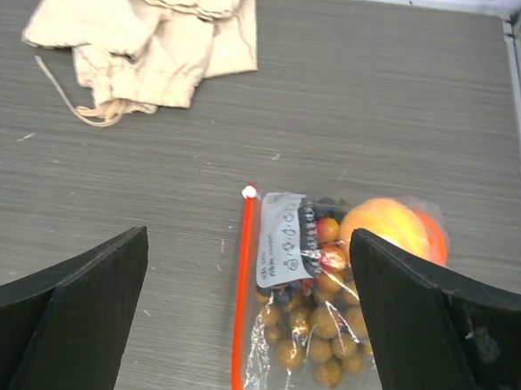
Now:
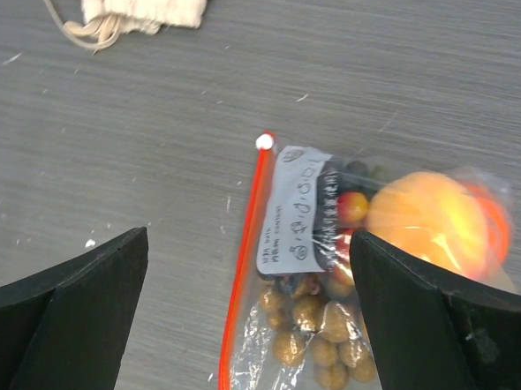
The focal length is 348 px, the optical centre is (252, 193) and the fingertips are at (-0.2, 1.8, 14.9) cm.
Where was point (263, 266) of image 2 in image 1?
[263, 282]
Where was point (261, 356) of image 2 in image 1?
[266, 362]
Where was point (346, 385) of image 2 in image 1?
[341, 378]
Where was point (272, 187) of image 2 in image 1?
[261, 223]
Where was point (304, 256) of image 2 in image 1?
[295, 267]
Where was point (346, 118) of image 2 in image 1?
[311, 170]
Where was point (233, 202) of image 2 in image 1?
[226, 243]
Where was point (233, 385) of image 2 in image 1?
[246, 386]
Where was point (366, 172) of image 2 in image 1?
[334, 204]
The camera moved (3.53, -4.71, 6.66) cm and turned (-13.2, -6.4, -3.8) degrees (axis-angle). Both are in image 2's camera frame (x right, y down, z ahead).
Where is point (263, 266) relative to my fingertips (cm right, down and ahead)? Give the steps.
Same point in image 1: (263, 282)
Lens distortion: small
Without the rotation = (263, 282) rotated by (13.2, 6.4, 3.8) degrees = (298, 202)
Disparity in y = 202 − 266 = -64 px
Pixels from centre = 202 − 193 = 9 px
Depth = (focal length × move down − pixels from centre × move ahead) ÷ disparity = (348 × (-4.71) − 9 × 6.66) ÷ (-64) = (-1639.08 − 59.94) ÷ (-64) = -1699.02 ÷ (-64) = 26.5 cm
Right of the camera = (x − centre x) × depth ÷ focal length = (263 − 252) × 26.5 ÷ 348 = 0.8 cm
Down from the camera = (y − centre y) × depth ÷ focal length = (266 − 193) × 26.5 ÷ 348 = 5.6 cm
Offset = (right, down, depth) − fingertips = (0.8, 5.6, 26.5) − (-0.2, 1.8, 14.9) = (1.0, 3.8, 11.6) cm
Would closing now pinch that exact spot? no
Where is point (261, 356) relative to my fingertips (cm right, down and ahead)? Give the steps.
Same point in image 1: (266, 362)
Lens distortion: small
Without the rotation = (266, 362) rotated by (13.2, 6.4, 3.8) degrees = (295, 274)
Disparity in y = 274 − 356 = -82 px
Pixels from centre = 274 − 193 = 81 px
Depth = (focal length × move down − pixels from centre × move ahead) ÷ disparity = (348 × (-4.71) − 81 × 6.66) ÷ (-82) = (-1639.08 − 539.46) ÷ (-82) = -2178.54 ÷ (-82) = 26.6 cm
Right of the camera = (x − centre x) × depth ÷ focal length = (261 − 252) × 26.6 ÷ 348 = 0.7 cm
Down from the camera = (y − centre y) × depth ÷ focal length = (356 − 193) × 26.6 ÷ 348 = 12.5 cm
Offset = (right, down, depth) − fingertips = (0.7, 12.5, 26.6) − (-0.2, 1.8, 14.9) = (0.9, 10.7, 11.7) cm
Would closing now pinch that exact spot? no
